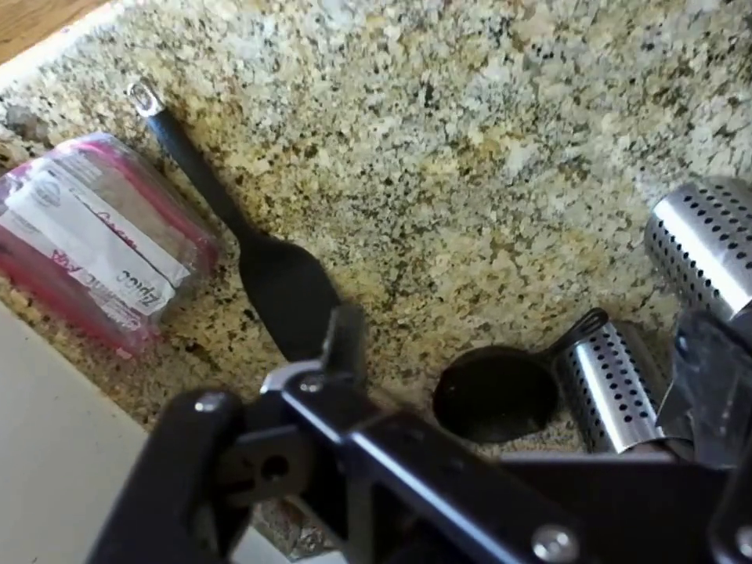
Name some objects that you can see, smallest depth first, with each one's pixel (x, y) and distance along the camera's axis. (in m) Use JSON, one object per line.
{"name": "perforated metal utensil holder", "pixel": [612, 387], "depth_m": 0.615}
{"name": "black spatula", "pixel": [294, 296], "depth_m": 0.649}
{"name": "black measuring cup", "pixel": [492, 393], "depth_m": 0.730}

